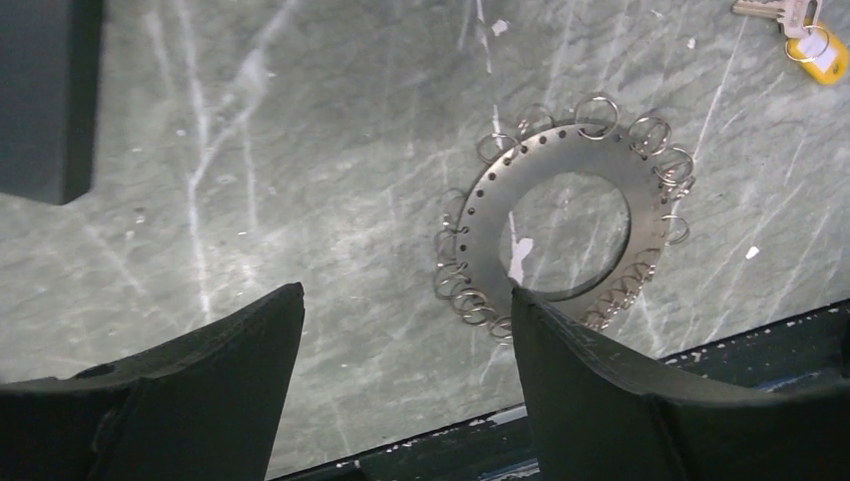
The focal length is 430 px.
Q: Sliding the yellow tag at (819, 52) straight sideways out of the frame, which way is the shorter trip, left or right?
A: Right
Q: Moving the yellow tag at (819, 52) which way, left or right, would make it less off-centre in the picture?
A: Left
